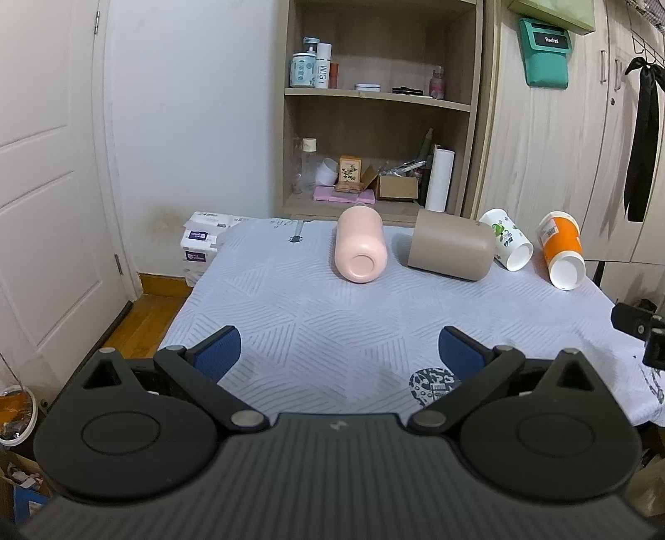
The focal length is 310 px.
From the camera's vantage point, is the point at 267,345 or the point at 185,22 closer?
the point at 267,345

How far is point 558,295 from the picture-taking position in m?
0.36

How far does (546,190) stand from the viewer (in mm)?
678

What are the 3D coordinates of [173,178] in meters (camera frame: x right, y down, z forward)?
(-0.682, -0.331, 1.147)

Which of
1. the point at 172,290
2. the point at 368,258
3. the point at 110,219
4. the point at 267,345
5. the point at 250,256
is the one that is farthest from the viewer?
the point at 172,290

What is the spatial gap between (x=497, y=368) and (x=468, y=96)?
797mm

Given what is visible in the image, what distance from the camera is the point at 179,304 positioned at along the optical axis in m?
1.38

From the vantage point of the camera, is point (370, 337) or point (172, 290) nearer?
point (370, 337)

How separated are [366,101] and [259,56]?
1.414ft

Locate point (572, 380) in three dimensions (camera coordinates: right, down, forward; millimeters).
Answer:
(73, 38, 69)

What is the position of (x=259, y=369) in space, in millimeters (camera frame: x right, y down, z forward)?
(-61, 90, 233)

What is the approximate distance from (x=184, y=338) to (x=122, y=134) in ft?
4.14

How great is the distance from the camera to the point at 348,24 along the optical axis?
0.79 metres

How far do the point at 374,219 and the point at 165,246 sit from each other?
1240 millimetres

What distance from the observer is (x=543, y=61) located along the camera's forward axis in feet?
1.62

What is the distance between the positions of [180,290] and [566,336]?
60.34 inches

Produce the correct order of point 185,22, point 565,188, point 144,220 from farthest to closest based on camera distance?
point 144,220
point 185,22
point 565,188

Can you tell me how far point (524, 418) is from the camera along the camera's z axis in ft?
0.17

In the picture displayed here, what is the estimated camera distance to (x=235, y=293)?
321 mm

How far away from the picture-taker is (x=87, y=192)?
0.95 meters

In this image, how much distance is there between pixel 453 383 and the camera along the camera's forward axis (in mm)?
231

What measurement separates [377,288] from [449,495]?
1.035 ft

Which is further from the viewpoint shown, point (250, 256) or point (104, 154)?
point (104, 154)
